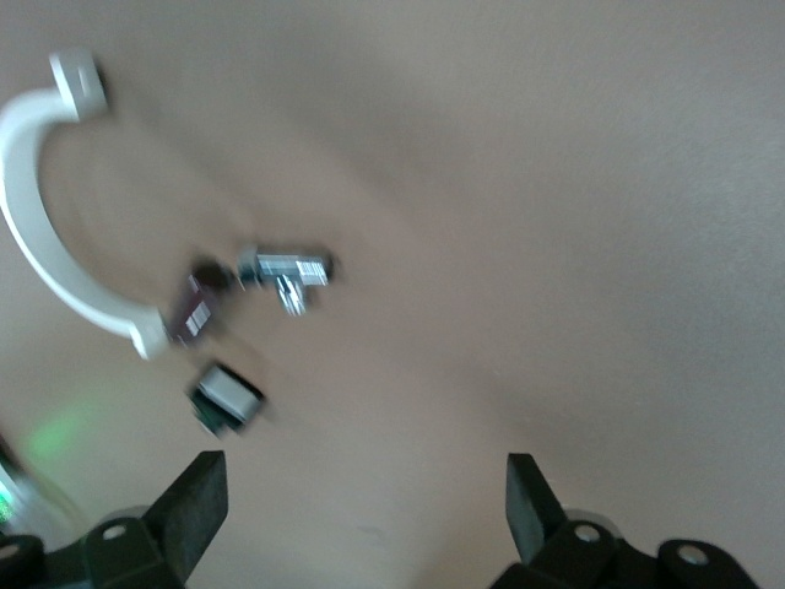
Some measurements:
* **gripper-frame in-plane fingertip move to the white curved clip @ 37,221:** left by 0.249 meters and up by 0.103 meters
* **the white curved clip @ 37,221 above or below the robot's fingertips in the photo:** above
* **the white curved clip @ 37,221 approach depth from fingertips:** 0.185 meters
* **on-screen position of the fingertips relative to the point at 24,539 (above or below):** above
